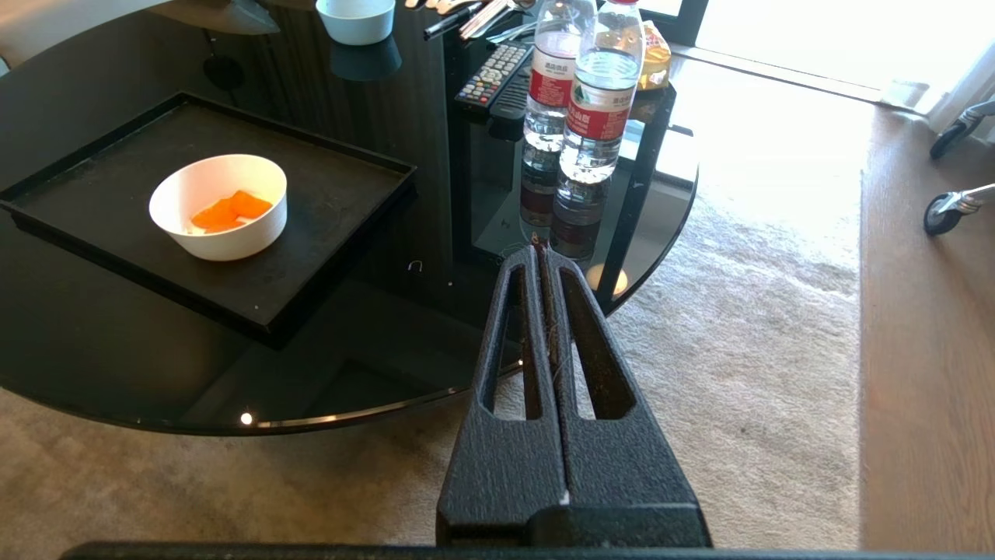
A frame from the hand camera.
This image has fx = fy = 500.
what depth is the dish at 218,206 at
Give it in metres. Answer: Roughly 0.512 metres.
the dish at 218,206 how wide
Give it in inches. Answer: Roughly 4.9 inches.
